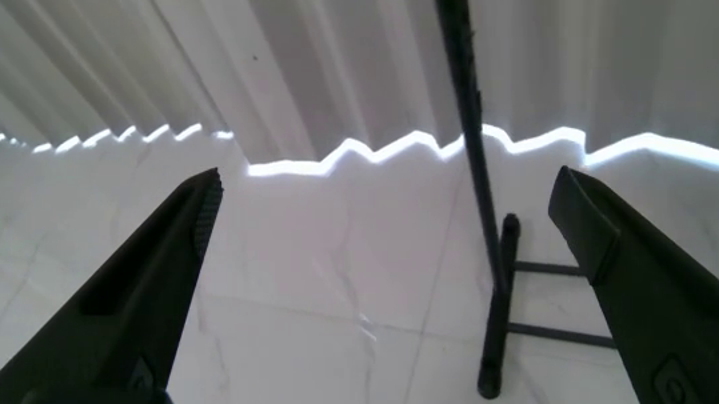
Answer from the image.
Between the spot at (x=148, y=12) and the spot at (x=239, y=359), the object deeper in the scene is the spot at (x=148, y=12).
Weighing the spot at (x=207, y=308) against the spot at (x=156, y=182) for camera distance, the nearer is the spot at (x=207, y=308).
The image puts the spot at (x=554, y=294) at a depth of 0.877 meters.
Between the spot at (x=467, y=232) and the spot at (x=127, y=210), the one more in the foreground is the spot at (x=467, y=232).
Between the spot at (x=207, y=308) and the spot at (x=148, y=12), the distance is 0.820 meters.
